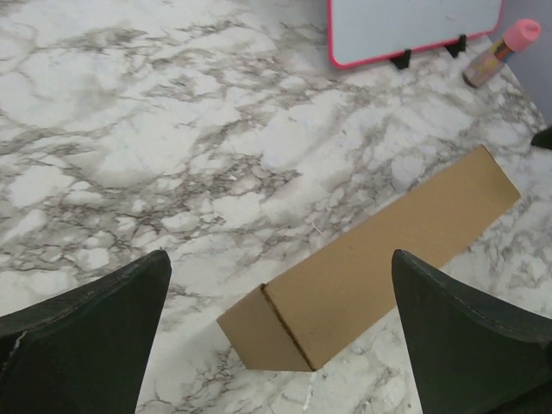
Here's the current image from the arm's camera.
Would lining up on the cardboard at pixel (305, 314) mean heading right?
Yes
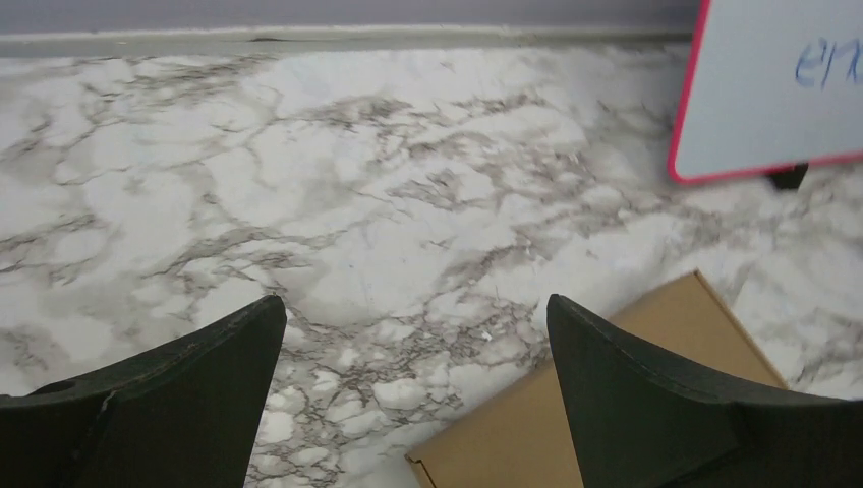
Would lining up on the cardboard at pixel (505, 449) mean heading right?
Yes
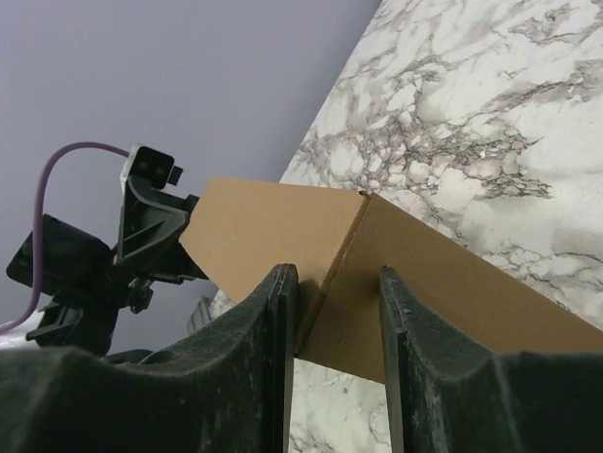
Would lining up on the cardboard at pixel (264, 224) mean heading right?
No
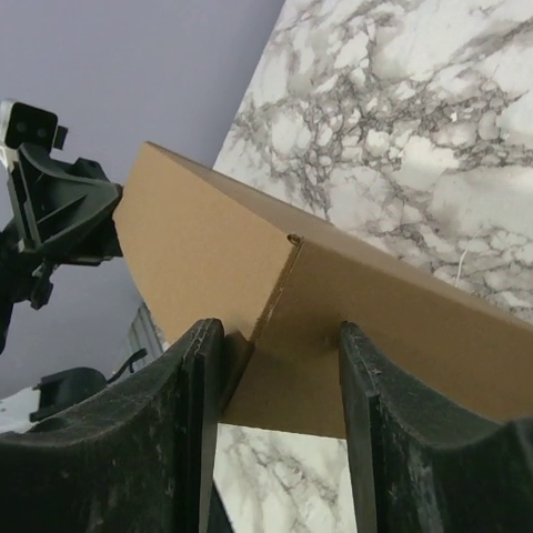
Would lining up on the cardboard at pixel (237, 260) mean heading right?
No
